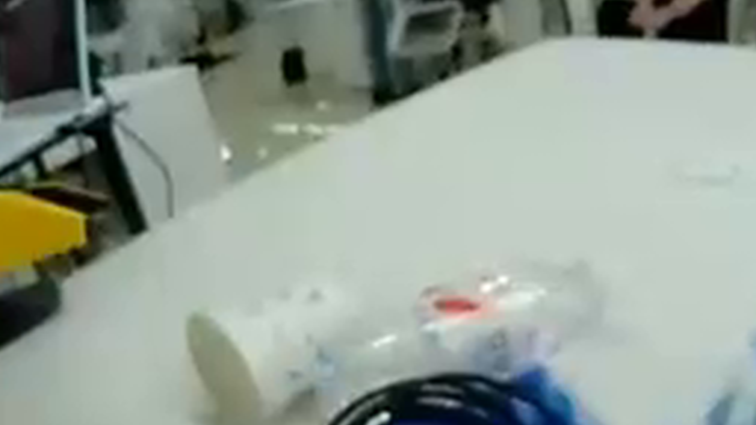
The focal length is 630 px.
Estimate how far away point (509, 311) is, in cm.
30.0
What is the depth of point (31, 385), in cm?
41.7
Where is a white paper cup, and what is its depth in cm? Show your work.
Pixel: (261, 352)
Edges: (263, 301), (291, 403)
Size in the image = √((291 - 263)² + (403 - 301)²) = 106 px
Physical size ≈ 5.5 cm
Distance from the camera = focal length × physical size / size in the image = 630 × 5.5 / 106 = 32.7 cm
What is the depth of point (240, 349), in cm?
29.7
